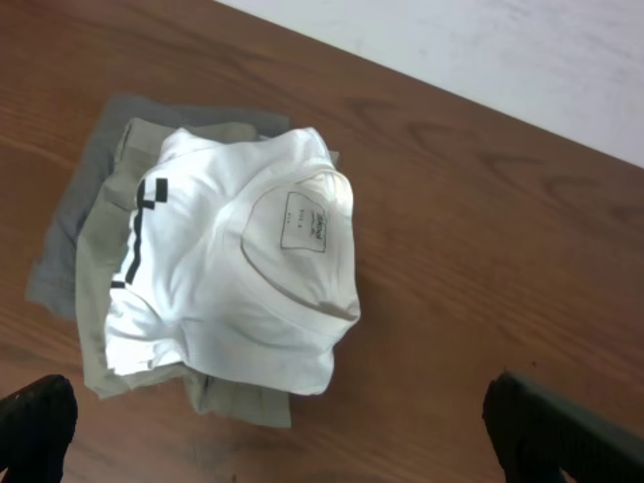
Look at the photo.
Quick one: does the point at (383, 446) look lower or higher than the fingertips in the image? Lower.
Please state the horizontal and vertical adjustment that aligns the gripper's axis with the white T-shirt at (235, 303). Left 3.8 cm / down 13.2 cm.
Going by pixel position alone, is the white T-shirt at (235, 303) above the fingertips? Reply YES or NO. YES.
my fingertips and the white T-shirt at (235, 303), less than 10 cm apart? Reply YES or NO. NO.
